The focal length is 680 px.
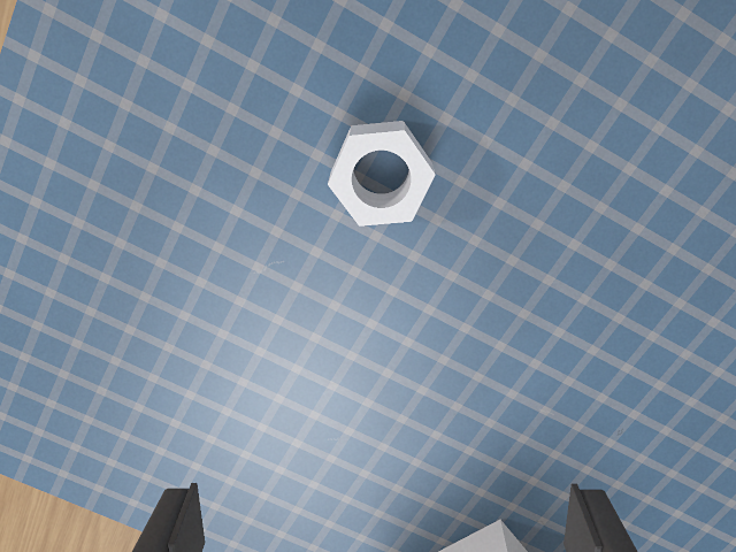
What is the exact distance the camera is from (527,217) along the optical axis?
0.205 metres

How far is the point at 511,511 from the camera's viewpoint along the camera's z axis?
25.0cm

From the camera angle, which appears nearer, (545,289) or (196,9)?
(196,9)

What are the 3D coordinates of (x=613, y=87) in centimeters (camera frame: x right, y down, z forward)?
(6.8, -5.2, 18.9)

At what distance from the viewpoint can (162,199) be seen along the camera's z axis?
0.204 metres

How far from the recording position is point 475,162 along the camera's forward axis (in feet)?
0.650

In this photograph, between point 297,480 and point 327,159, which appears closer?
point 327,159

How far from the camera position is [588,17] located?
0.597 feet

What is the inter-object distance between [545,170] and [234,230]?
94 millimetres

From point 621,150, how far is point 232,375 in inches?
5.55

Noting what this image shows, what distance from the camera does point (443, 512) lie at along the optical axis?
0.251 m

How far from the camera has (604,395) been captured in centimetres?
22.9

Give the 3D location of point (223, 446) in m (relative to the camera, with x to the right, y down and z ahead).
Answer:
(-0.051, 0.060, 0.241)

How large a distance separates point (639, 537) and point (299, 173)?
0.184 meters

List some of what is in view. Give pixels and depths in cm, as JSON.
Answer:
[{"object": "nut", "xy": [386, 202], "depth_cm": 19.4}]

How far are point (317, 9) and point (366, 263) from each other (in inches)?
2.94

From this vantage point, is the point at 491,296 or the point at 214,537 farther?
the point at 214,537

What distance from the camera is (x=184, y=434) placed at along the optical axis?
0.239 metres
